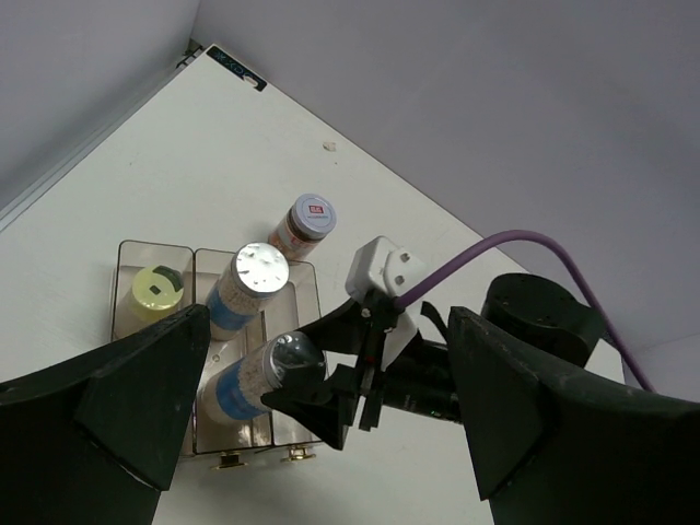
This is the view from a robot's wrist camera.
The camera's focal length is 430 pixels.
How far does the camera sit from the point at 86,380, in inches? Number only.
3.2
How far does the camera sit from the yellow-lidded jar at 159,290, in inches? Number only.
15.9
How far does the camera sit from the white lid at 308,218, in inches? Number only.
22.0
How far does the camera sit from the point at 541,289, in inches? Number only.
10.8
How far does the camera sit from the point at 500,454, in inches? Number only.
3.9
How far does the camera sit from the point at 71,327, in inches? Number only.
17.7
